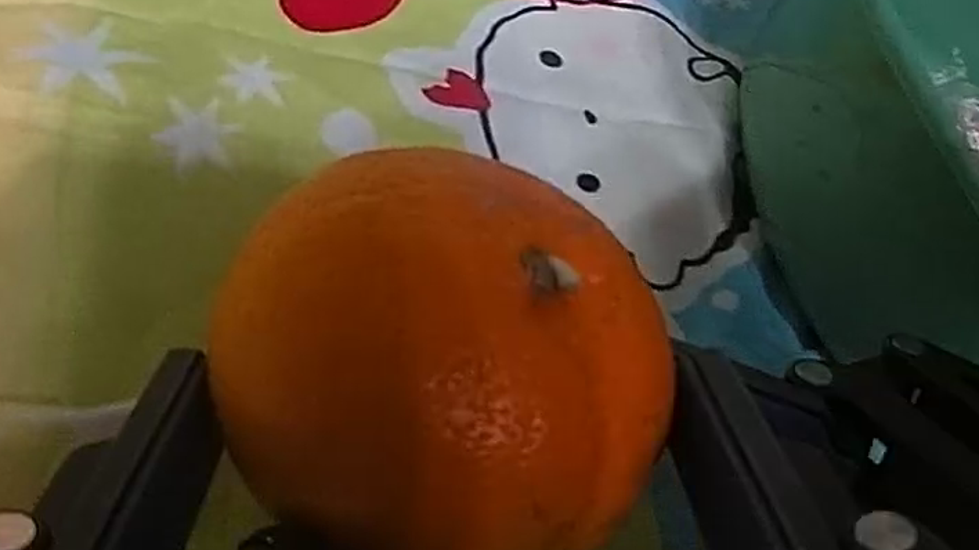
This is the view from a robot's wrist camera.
### Would the green plastic bowl at [885, 223] be right of centre in a horizontally flipped copy of this image?
no

### Poking the green plastic bowl at [885, 223] so it moves away from the image's vertical centre line: left or right side?
left

